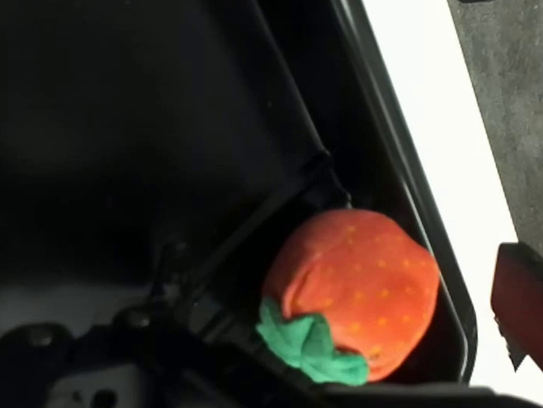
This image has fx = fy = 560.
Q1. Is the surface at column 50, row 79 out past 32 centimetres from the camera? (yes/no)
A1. No.

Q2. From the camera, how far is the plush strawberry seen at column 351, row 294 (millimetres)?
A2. 160 millimetres.

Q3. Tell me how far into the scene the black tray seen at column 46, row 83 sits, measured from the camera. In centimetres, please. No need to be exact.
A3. 14 centimetres.

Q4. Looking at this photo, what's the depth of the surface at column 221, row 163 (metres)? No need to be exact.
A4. 0.18 metres.

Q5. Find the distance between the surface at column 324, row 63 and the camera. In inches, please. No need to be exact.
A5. 7 inches.

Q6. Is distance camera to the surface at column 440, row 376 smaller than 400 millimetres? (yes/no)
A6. Yes.

